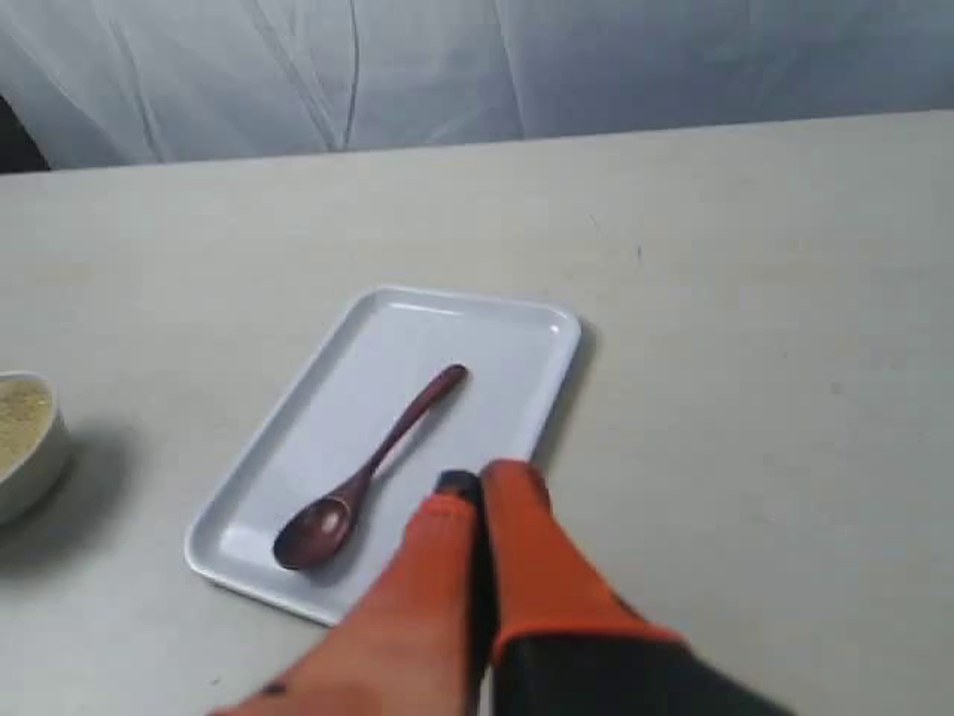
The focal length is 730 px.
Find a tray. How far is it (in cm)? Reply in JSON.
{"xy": [398, 334], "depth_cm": 57.3}
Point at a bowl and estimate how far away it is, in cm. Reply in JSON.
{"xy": [35, 439], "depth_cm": 52.2}
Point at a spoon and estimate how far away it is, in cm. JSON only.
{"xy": [316, 533], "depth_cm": 44.1}
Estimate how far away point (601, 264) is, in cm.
58.0
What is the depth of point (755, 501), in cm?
41.0
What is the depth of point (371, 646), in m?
0.07
